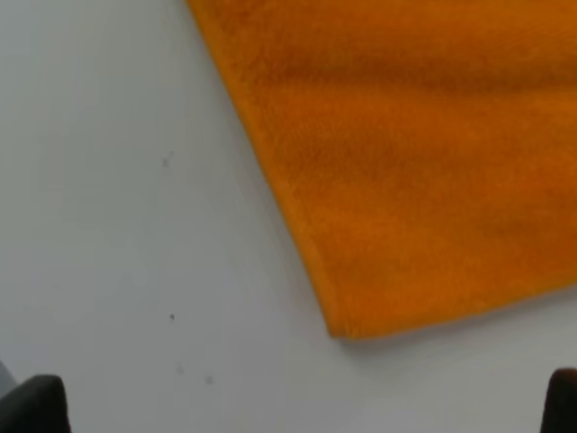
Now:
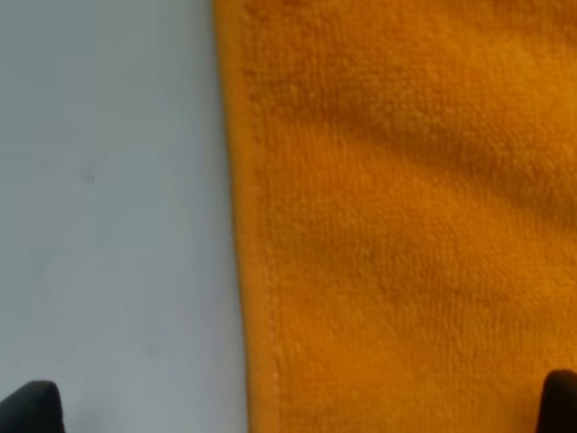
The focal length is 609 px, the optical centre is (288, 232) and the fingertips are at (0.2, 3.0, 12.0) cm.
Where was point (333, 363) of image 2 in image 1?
[349, 229]
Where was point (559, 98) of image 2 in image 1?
[424, 12]
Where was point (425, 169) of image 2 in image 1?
[362, 86]
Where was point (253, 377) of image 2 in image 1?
[302, 251]
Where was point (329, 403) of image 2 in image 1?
[355, 255]
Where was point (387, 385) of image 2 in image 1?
[391, 235]
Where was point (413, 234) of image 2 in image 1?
[369, 129]
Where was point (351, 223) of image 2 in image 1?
[327, 134]
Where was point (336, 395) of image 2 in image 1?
[358, 249]
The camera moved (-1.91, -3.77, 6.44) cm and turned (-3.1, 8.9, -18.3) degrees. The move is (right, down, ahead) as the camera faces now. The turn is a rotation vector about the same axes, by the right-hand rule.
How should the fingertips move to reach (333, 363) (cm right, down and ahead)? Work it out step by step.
Match in image 1: (349, 229)
Lens distortion: small
With the camera's turn undone = (349, 229) rotated by (3.1, -8.9, 18.3) degrees = (259, 201)
Parallax in y = 201 - 363 = -162 px
Pixels from centre = 201 - 232 = -31 px
Depth = (focal length × move down - pixels from centre × move ahead) / parallax = (609 × (-3.77) - (-31) × 6.44) / (-162) = (-2295.93 - (-199.64)) / (-162) = -2096.29 / (-162) = 12.9 cm
Right of the camera = (x - centre x) × depth / focal length = (333 - 288) × 12.9 / 609 = 1.0 cm
Down from the camera = (y - centre y) × depth / focal length = (363 - 232) × 12.9 / 609 = 2.8 cm
Offset = (right, down, depth) - fingertips = (1.0, 2.8, 12.9) - (0.2, 3.0, 12.0) = (0.8, -0.2, 0.9) cm
Between the fingers? maybe
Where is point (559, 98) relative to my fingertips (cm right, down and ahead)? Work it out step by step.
Match in image 1: (424, 12)
Lens distortion: small
With the camera's turn undone = (424, 12) rotated by (3.1, -8.9, 18.3) degrees = (396, 21)
Parallax in x = 396 - 559 = -163 px
Pixels from centre = 396 - 288 = 108 px
Depth = (focal length × move right - pixels from centre × move ahead) / parallax = (609 × (-1.91) - 108 × 6.44) / (-163) = (-1163.19 - 695.52) / (-163) = -1858.71 / (-163) = 11.4 cm
Right of the camera = (x - centre x) × depth / focal length = (559 - 288) × 11.4 / 609 = 5.1 cm
Down from the camera = (y - centre y) × depth / focal length = (98 - 232) × 11.4 / 609 = -2.5 cm
Offset = (right, down, depth) - fingertips = (5.1, -2.5, 11.4) - (0.2, 3.0, 12.0) = (4.9, -5.5, -0.6) cm
Between the fingers? no
